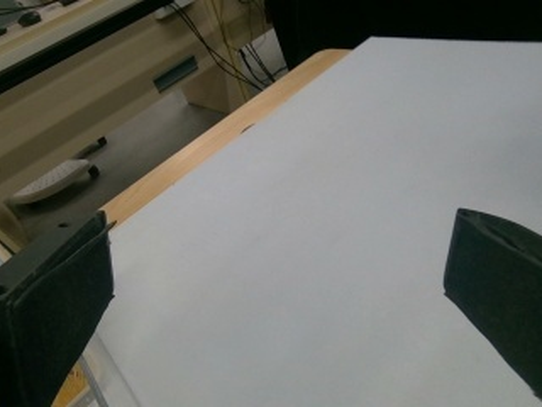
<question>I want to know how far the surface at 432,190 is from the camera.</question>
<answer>about 32.8 cm</answer>
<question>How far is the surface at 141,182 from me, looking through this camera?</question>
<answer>about 50.6 cm</answer>
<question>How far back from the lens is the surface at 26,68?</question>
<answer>about 87.2 cm</answer>
